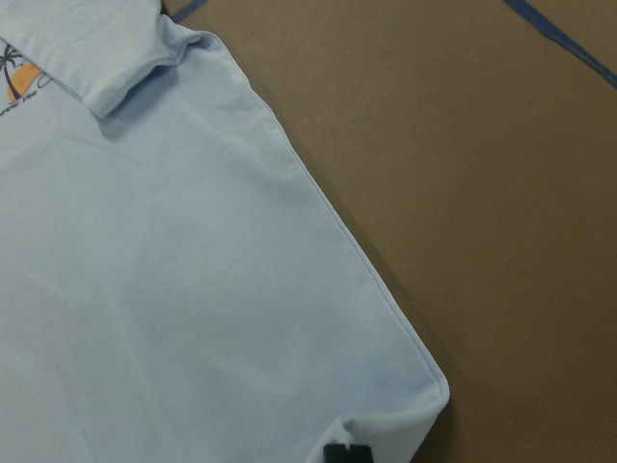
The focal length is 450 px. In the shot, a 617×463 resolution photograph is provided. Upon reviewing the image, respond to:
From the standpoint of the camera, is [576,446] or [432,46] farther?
[432,46]

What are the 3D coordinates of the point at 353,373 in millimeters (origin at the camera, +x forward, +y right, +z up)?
(241, 24, -78)

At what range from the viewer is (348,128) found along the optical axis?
0.284 meters

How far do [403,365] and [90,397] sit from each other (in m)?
0.187

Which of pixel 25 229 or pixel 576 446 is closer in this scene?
pixel 576 446

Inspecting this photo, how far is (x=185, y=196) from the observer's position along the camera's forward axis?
29.4 centimetres

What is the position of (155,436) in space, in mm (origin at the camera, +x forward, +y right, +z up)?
(254, -88, -118)

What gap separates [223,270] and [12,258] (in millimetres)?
159

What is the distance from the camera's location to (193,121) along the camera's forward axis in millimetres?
310

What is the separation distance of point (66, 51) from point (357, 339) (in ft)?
1.039

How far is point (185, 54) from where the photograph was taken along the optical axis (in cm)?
32.6

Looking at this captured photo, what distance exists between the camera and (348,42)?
0.992 feet

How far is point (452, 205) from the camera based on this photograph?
25.6cm

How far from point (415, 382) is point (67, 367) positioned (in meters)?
0.211

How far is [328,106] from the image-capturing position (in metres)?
0.292

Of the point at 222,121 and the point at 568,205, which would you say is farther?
the point at 222,121

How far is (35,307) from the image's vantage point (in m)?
0.295

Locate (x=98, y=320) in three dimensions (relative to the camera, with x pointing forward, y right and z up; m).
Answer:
(0.282, -0.134, -0.057)

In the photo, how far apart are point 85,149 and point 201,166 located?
0.313ft

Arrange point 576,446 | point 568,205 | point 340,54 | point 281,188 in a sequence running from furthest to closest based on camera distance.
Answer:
point 340,54
point 281,188
point 568,205
point 576,446

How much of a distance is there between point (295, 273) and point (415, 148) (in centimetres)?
10.5

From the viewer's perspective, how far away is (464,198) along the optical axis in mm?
256

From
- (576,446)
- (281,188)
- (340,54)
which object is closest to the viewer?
(576,446)
